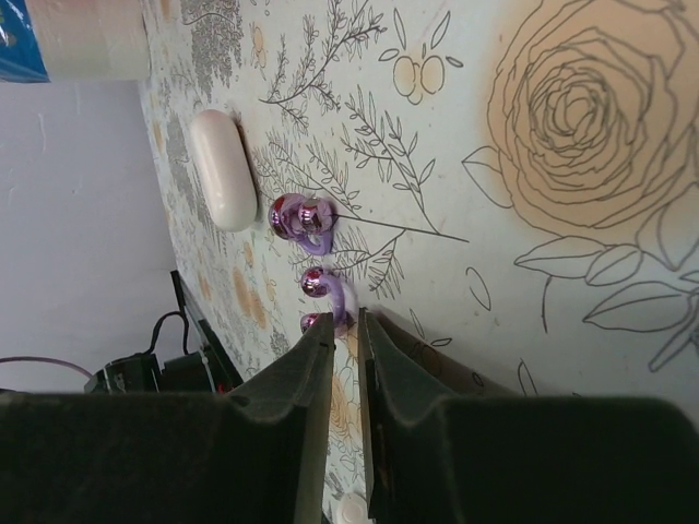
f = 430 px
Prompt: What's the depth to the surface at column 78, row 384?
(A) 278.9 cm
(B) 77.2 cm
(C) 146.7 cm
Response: B

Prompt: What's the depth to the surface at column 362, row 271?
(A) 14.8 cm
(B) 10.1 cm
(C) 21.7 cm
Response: A

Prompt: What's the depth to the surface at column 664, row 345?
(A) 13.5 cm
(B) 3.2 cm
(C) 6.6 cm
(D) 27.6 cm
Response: C

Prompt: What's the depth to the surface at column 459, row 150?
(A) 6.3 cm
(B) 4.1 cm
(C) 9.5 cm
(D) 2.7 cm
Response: C

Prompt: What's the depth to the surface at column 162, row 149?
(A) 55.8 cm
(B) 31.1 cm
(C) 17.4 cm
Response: A

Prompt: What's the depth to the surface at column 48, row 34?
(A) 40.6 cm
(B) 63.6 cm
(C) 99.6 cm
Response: A

